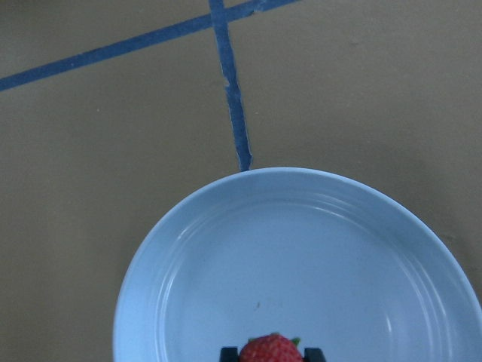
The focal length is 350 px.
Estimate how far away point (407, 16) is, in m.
0.207
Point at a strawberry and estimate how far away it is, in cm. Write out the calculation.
Pixel: (273, 347)
Opposite edges: (243, 347), (296, 347)
Span in pixels = 296 - 243 = 53 px
True span ≈ 2.2 cm
Depth = focal length × true span / span in pixels = 350 × 2.2 / 53 = 14.5 cm
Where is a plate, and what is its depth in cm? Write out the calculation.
Pixel: (302, 253)
Opposite edges: (131, 264), (457, 264)
Span in pixels = 457 - 131 = 326 px
True span ≈ 17.7 cm
Depth = focal length × true span / span in pixels = 350 × 17.7 / 326 = 19.0 cm
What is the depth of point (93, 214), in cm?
24.6
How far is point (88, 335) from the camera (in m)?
0.241
